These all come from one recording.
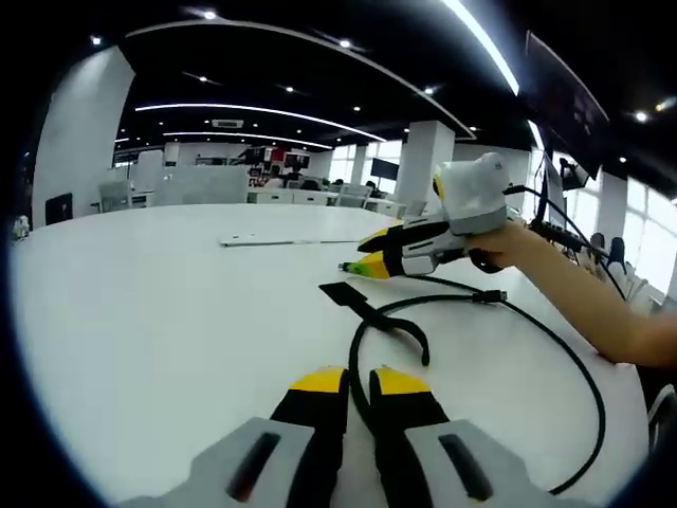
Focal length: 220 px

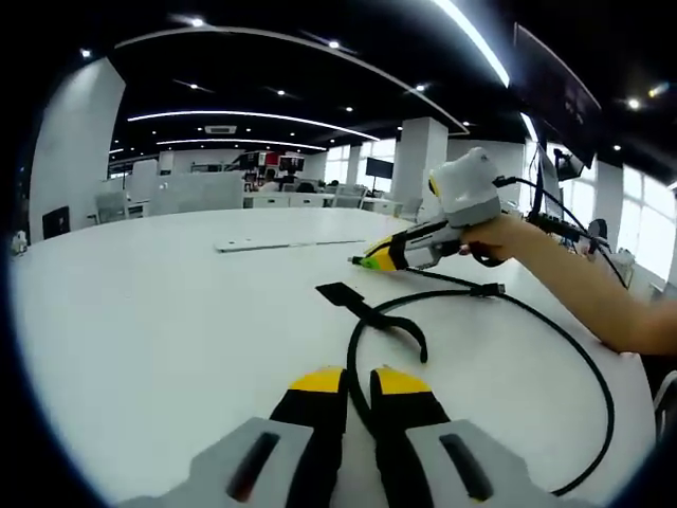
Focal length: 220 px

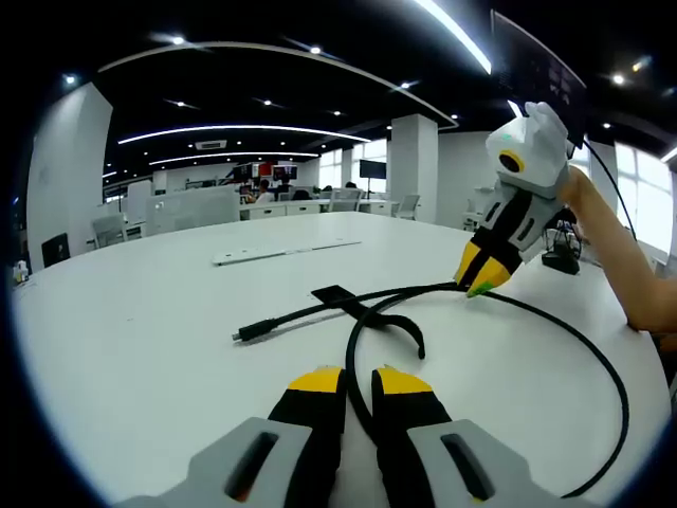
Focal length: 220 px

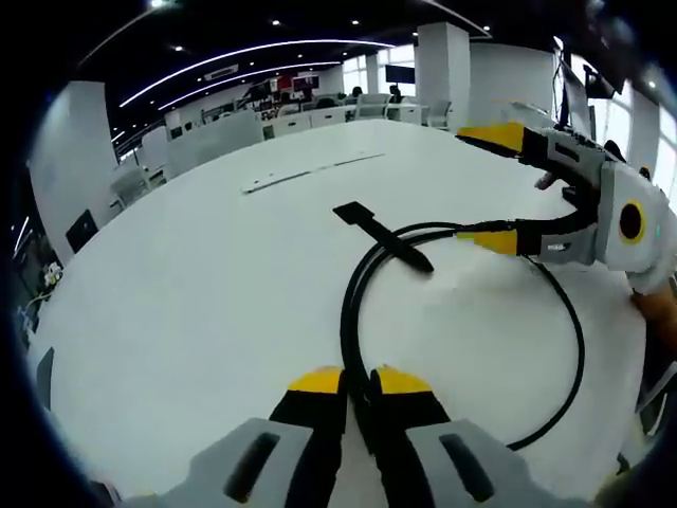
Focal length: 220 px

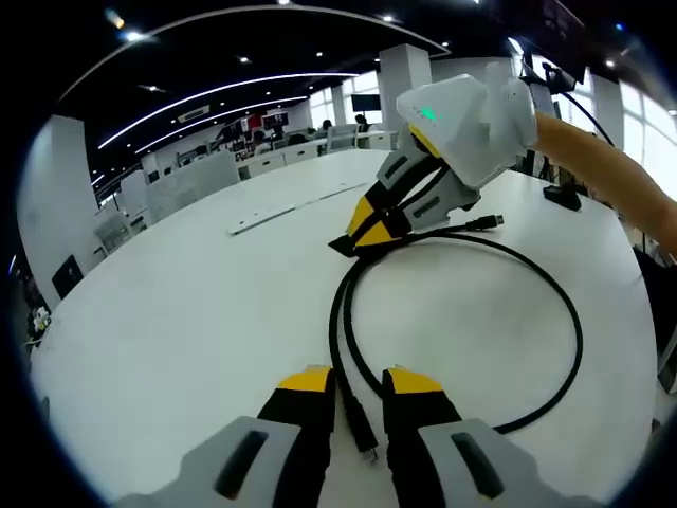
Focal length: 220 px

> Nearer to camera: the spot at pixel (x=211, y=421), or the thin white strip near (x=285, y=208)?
the spot at pixel (x=211, y=421)
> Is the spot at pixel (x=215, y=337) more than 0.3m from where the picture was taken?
no
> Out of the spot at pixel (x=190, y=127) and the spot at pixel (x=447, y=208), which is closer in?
the spot at pixel (x=447, y=208)
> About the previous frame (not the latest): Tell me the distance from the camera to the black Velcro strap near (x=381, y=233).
~0.22m
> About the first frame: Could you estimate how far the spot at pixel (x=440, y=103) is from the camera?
~3.12m
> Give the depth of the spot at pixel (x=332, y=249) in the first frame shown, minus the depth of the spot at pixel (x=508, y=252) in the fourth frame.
0.25m
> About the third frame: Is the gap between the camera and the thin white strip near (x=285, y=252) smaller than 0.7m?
yes
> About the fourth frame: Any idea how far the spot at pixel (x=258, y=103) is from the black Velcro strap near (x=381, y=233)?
~5.78m
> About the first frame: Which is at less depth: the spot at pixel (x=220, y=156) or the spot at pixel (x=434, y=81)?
the spot at pixel (x=434, y=81)
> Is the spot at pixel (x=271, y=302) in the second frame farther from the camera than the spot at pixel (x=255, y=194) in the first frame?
no
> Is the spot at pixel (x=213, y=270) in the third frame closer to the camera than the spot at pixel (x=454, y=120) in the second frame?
yes
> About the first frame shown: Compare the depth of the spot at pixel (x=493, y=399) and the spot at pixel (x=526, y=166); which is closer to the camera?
the spot at pixel (x=493, y=399)
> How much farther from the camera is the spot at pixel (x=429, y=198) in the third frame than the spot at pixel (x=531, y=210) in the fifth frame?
3.88m
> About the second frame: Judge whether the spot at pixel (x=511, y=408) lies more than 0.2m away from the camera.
no
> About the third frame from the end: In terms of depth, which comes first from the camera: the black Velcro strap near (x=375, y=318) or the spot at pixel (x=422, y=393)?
the spot at pixel (x=422, y=393)
